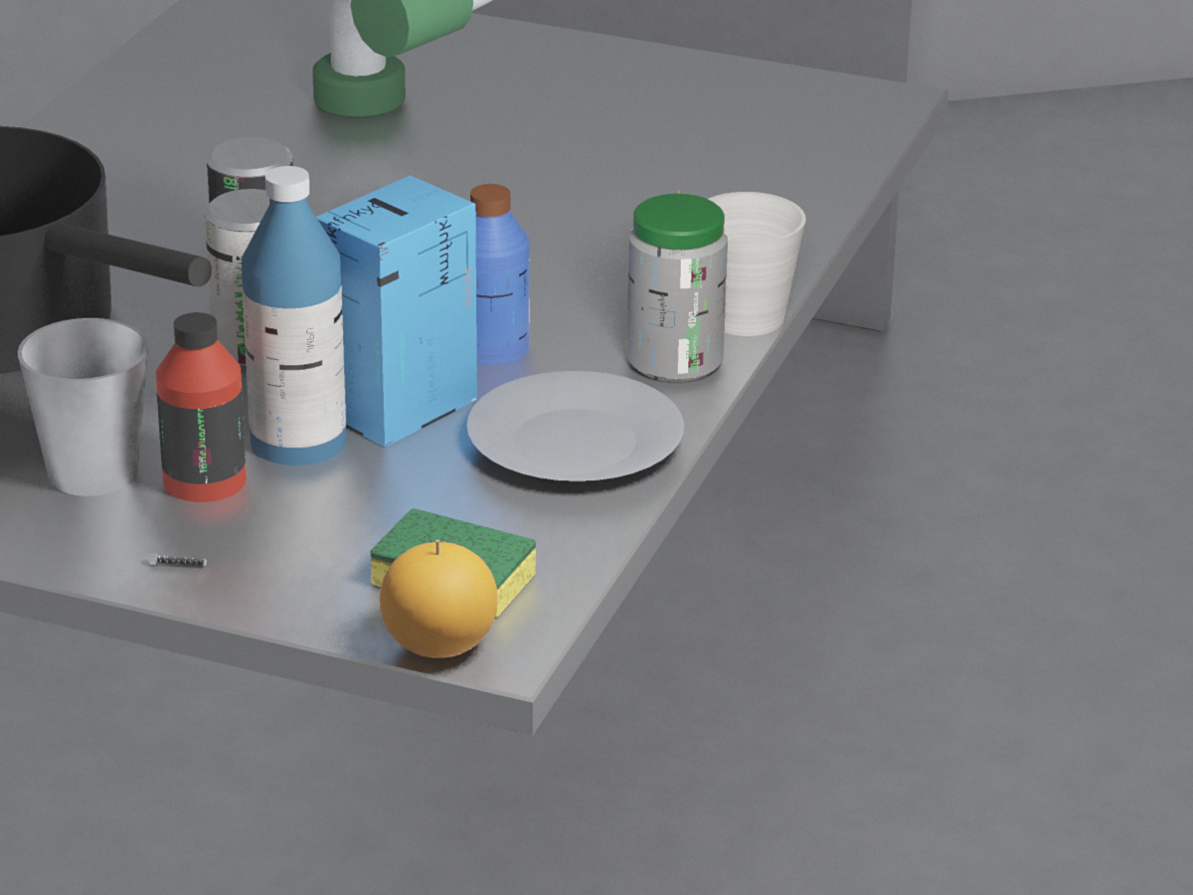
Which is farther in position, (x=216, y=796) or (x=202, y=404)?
(x=216, y=796)

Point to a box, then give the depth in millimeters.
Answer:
(406, 306), 2258 millimeters

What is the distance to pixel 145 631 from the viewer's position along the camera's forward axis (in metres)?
2.121

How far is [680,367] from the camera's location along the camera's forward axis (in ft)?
7.786

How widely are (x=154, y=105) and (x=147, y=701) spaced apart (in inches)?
38.76

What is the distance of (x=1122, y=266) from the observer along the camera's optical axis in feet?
14.842

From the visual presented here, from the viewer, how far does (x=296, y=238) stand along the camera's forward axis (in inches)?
86.53

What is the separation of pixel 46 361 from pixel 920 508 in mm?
1891

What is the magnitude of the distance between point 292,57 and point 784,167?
19.37 inches

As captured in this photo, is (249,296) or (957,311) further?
(957,311)

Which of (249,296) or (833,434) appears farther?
(833,434)

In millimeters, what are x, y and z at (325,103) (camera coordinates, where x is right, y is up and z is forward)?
(-239, 302, 2782)

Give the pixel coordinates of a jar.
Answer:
(677,287)

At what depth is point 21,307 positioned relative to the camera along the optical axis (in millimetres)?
2362

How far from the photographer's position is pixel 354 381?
2.293m

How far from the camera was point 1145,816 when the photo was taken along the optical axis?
11.211ft

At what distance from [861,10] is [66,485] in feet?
6.903

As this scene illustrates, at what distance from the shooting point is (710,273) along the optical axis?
2.342m

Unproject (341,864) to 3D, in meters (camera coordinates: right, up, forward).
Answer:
(-0.269, -0.440, 3.330)
